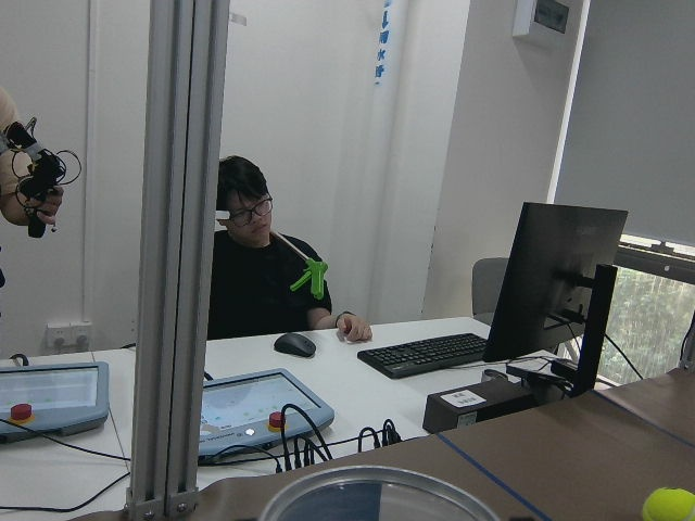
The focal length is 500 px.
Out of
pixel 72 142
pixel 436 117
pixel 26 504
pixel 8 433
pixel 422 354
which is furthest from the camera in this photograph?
pixel 436 117

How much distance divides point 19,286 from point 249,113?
4.149 ft

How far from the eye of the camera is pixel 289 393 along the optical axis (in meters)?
0.97

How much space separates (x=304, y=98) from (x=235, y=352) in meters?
1.73

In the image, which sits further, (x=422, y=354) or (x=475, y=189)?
(x=475, y=189)

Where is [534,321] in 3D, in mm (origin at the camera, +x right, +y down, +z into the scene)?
(384, 121, 1033)

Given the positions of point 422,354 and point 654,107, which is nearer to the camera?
point 422,354

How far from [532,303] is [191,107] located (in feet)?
2.57

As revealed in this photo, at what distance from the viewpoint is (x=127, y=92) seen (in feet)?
6.98

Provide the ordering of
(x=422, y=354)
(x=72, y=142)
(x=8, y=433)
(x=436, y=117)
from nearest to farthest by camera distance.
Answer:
(x=8, y=433) → (x=422, y=354) → (x=72, y=142) → (x=436, y=117)

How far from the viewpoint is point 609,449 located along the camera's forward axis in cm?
76.4

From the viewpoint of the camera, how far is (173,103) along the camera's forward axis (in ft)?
1.44

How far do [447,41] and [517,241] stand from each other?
5.578 feet

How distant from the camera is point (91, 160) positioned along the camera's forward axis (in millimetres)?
2115

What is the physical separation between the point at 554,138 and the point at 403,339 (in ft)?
5.94

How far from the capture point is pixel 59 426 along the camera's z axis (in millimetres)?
788

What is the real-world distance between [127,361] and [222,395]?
0.28 meters

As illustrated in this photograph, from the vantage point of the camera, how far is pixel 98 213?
85.44 inches

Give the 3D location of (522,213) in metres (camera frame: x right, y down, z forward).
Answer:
(0.316, -0.089, 0.909)

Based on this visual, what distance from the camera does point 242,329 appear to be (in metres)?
1.49

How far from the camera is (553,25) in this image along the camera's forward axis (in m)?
2.48

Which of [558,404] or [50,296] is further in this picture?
[50,296]

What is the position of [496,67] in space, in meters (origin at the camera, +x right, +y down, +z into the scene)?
(0.704, -0.919, 2.375)
